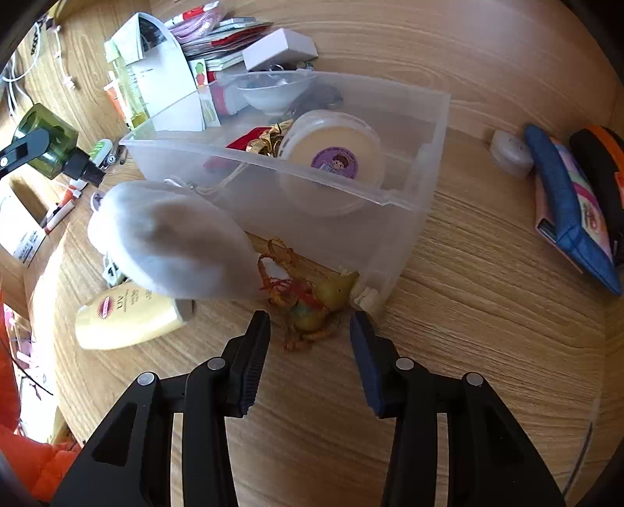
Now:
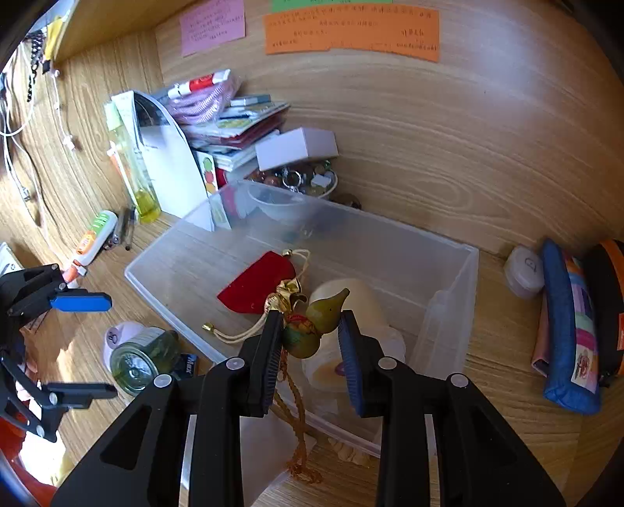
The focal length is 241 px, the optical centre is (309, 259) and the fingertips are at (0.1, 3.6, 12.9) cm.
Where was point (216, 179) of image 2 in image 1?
[207, 79]
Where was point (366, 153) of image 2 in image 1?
[342, 52]
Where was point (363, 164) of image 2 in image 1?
[341, 61]
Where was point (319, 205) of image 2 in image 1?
[302, 84]
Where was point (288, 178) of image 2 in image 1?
[272, 71]
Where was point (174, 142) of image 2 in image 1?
[169, 55]
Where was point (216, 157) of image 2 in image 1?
[207, 61]
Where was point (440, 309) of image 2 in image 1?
[425, 156]
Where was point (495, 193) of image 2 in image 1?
[467, 78]
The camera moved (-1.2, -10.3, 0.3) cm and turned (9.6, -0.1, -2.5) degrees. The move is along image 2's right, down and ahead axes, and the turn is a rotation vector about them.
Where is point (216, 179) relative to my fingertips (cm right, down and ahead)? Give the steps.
Match in image 1: (207, 79)
Lens distortion: too large to triangulate
Estimated depth ~ 25.6 cm
Right of the camera ~ -10.8 cm
Down from the camera ~ -9.4 cm
From the fingertips = (right, down, depth) - fingertips = (-10.8, -9.4, 25.6) - (0.1, 3.6, 12.9) = (-10.9, -13.0, 12.7) cm
Would closing now pinch that exact spot? no
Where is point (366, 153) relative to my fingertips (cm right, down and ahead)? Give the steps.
Match in image 1: (342, 52)
Lens distortion: too large to triangulate
Estimated depth ~ 27.1 cm
Right of the camera ~ 7.0 cm
Down from the camera ~ -13.0 cm
From the fingertips = (right, down, depth) - fingertips = (7.0, -13.0, 27.1) - (0.1, 3.6, 12.9) = (6.9, -16.6, 14.2) cm
Would closing now pinch that exact spot? no
